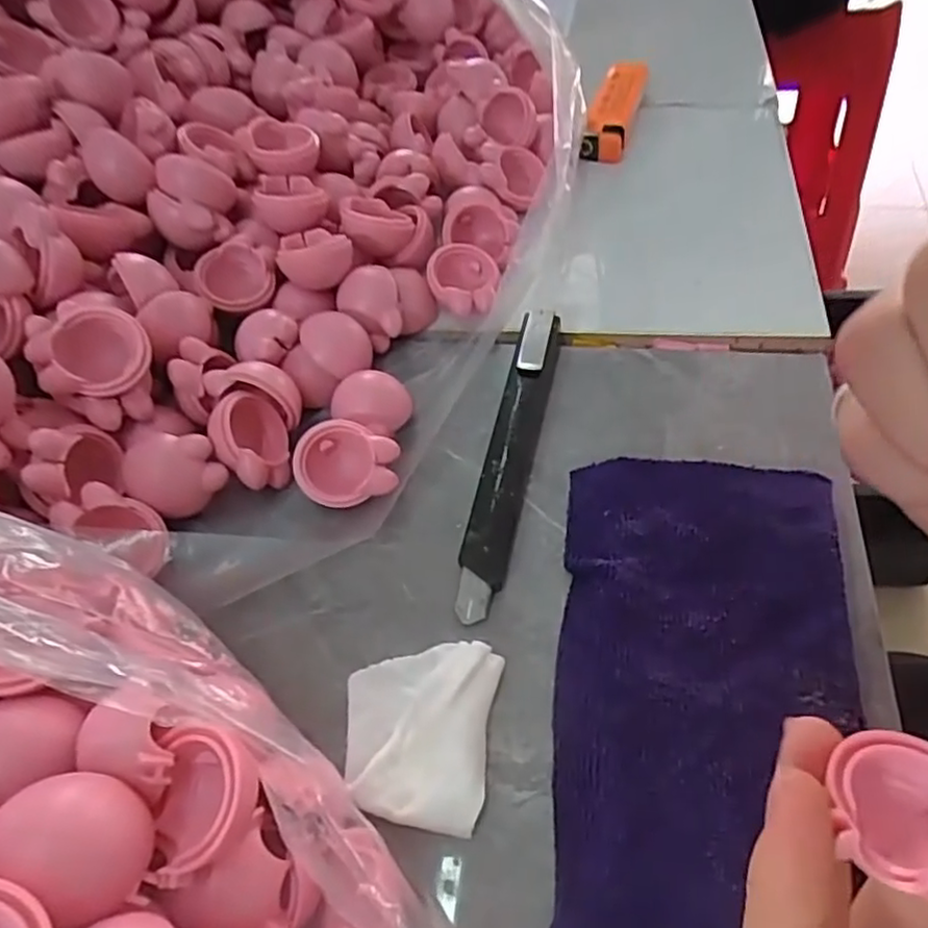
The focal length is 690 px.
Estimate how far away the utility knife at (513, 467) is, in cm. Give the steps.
Edges: (546, 311), (466, 625)
Actual span across the view ≈ 11.6 cm
Span in the image = √((546 - 466)² + (625 - 311)²) = 324 px
Depth = focal length · actual span / span in the image = 690 · 11.6 / 324 = 24.7 cm
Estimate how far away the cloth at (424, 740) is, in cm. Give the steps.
Edges: (443, 643), (443, 835)
Actual span across the view ≈ 5.4 cm
Span in the image = 835 - 643 = 192 px
Depth = focal length · actual span / span in the image = 690 · 5.4 / 192 = 19.4 cm
